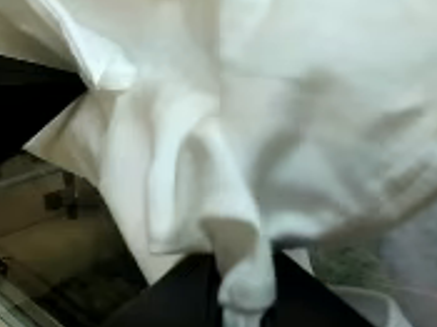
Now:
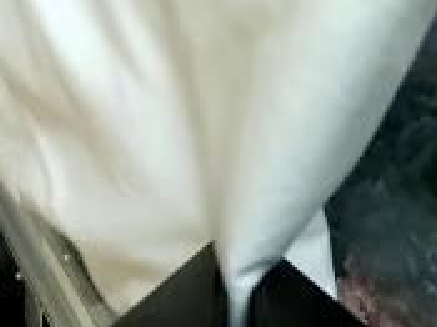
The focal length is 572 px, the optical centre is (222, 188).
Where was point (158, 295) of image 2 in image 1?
on the gripper
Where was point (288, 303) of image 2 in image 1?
on the gripper
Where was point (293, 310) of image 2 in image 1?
on the gripper
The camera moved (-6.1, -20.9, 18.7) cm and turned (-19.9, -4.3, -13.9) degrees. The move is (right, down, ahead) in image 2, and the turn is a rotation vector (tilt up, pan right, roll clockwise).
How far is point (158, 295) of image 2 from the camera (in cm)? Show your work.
Same point in image 1: it moves with the camera, so can't triangulate
Depth by eye ≈ 12.4 cm
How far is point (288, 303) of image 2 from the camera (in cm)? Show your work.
Same point in image 1: it moves with the camera, so can't triangulate
Depth by eye ≈ 12.1 cm
